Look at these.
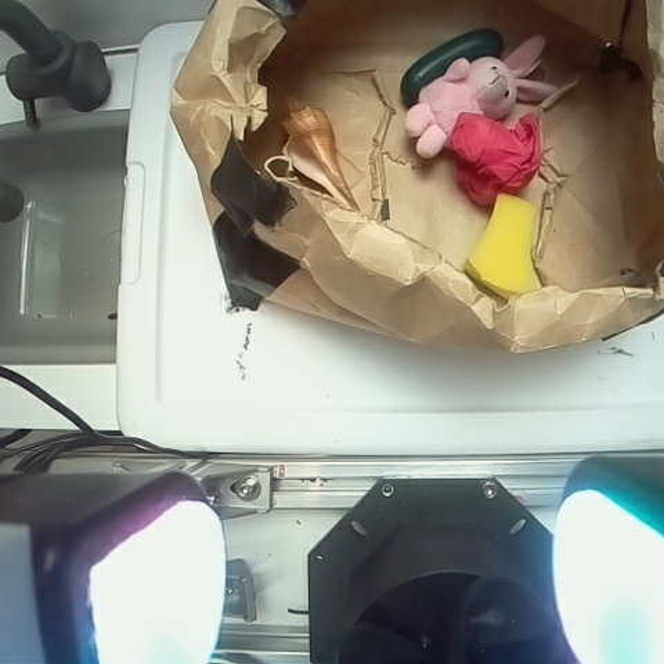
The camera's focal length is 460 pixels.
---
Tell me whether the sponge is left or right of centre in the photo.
right
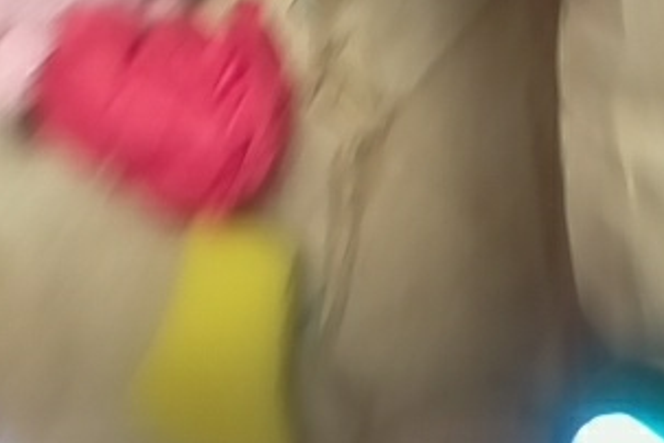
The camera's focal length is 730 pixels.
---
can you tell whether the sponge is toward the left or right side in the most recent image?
left
